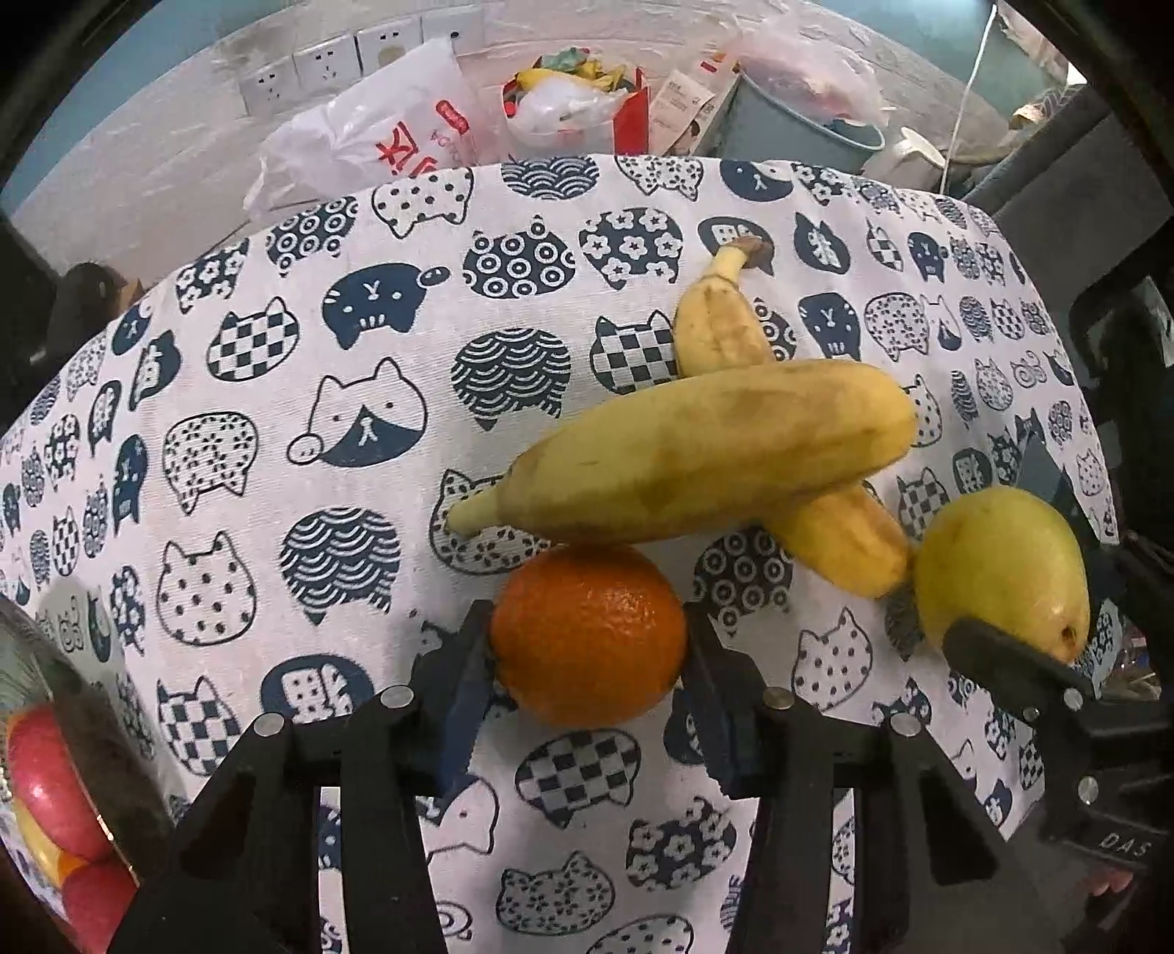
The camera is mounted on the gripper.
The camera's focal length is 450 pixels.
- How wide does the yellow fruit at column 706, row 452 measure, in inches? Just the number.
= 1.2
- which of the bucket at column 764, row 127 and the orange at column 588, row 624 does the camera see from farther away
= bucket
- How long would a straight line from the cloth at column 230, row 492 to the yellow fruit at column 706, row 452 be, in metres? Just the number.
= 0.144
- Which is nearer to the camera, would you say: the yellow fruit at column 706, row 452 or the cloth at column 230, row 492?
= yellow fruit
